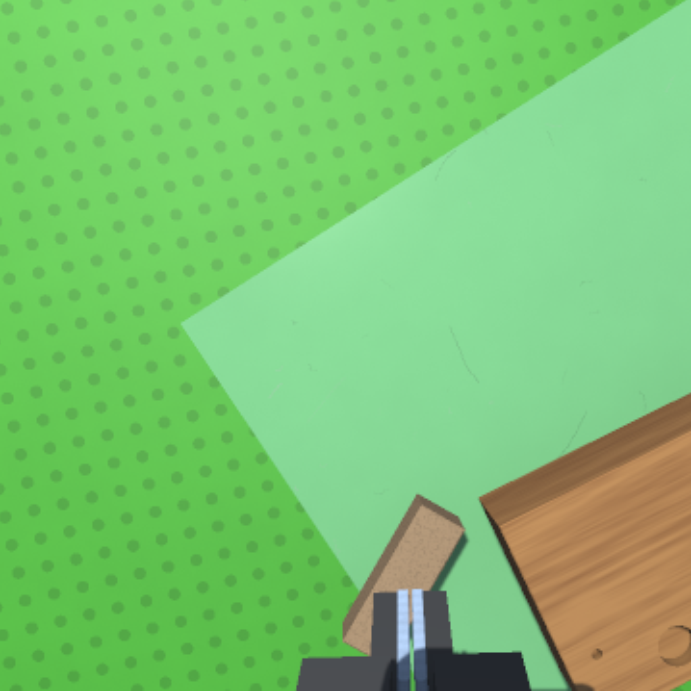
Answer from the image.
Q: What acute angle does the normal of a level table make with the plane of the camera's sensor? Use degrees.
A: 88 deg
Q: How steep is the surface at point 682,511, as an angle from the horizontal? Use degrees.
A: 0 deg
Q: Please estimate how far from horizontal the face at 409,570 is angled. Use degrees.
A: 0 deg
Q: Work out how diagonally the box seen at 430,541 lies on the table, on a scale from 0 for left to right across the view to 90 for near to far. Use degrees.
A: 60 deg
